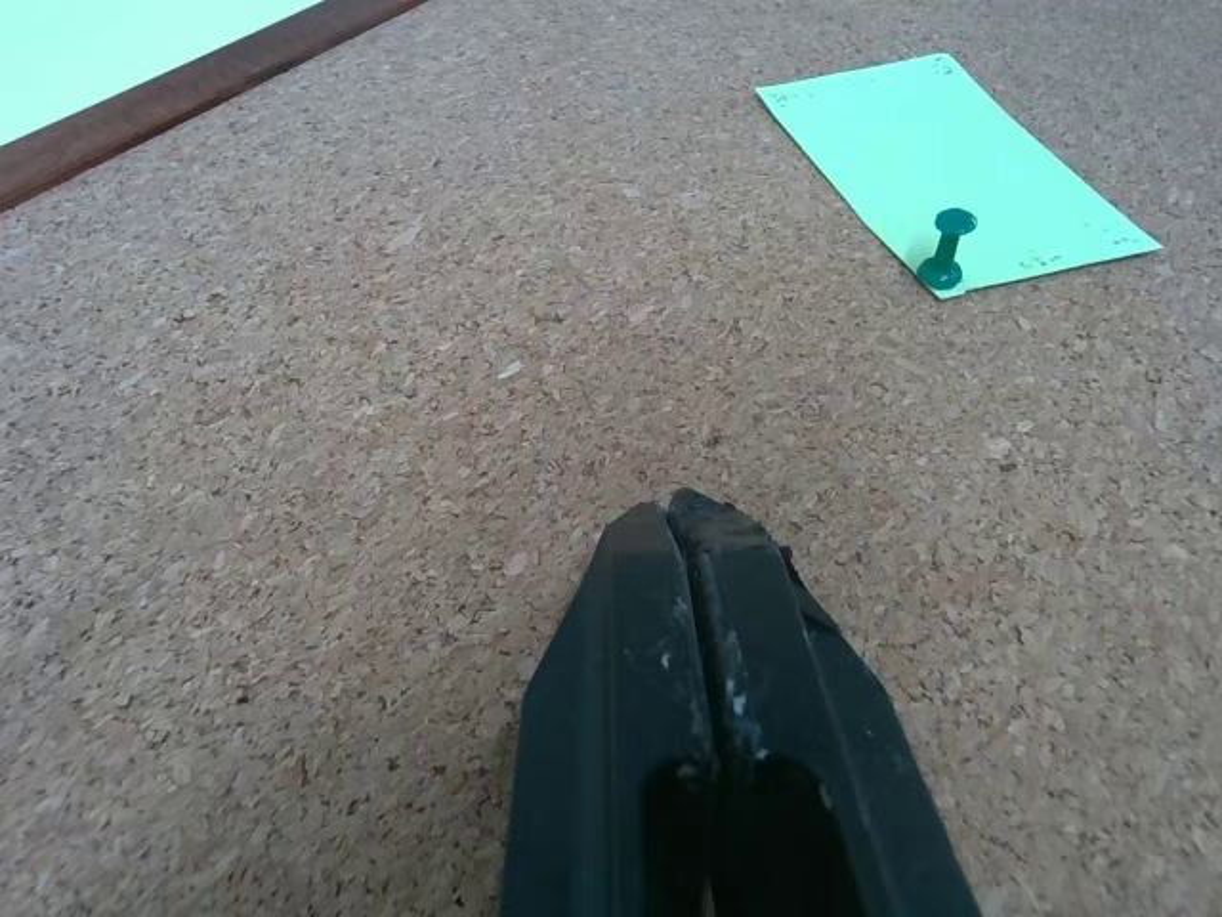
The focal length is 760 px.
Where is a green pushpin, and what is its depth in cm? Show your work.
Position in the image: (940, 272)
Endpoints: (934, 289), (962, 210)
Apparent span = √((962 − 934)² + (289 − 210)²) = 84 px
Physical span ≈ 1.4 cm
Depth = focal length × physical span ÷ apparent span = 760 × 1.4 ÷ 84 = 12.7 cm
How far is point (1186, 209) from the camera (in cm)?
15.3
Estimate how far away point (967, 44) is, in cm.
19.3
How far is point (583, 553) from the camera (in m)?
0.105
